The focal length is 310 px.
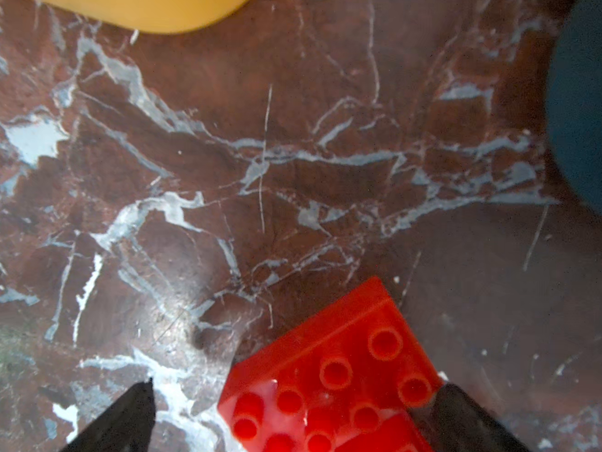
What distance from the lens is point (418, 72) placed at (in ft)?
0.314

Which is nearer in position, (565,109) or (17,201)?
(565,109)

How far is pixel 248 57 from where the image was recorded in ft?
0.314

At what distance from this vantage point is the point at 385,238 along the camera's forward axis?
105 millimetres

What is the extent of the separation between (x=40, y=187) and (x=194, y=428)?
0.101 meters

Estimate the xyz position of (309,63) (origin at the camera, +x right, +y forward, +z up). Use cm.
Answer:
(0.2, 9.6, 4.7)

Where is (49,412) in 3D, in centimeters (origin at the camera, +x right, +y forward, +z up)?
(-10.2, 12.1, -7.0)

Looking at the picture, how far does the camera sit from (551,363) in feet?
0.369

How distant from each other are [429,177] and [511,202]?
0.090 ft

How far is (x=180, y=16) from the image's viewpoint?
0.253 feet

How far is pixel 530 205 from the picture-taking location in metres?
0.103

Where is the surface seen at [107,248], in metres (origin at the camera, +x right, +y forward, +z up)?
(-0.069, 0.108, -0.008)

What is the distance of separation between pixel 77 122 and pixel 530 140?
147mm

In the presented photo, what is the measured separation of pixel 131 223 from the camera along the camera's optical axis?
0.106m

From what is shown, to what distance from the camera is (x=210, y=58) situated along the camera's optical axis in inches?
3.77

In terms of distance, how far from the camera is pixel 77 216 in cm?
10.6

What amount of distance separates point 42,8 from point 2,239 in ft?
0.248

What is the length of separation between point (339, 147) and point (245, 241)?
0.043 meters

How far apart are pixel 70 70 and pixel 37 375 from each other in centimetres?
10.9

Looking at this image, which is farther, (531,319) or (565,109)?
(531,319)
